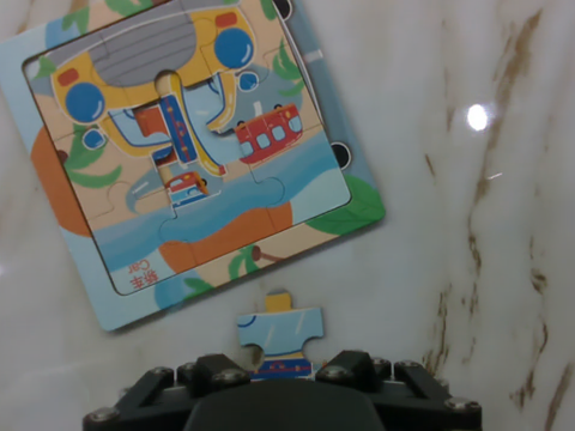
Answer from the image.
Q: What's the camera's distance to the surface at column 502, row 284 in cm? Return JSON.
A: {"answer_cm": 26.2}
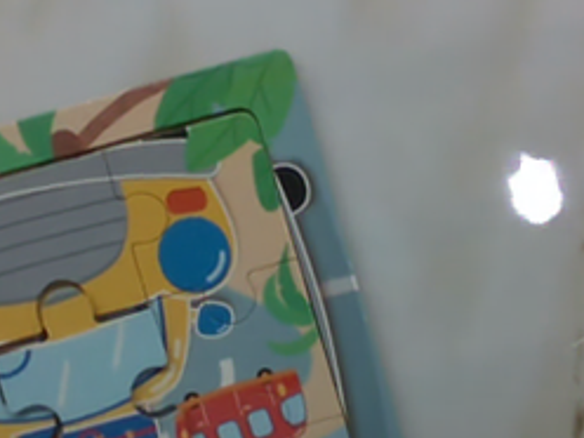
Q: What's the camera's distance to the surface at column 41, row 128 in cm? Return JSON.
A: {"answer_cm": 26.1}
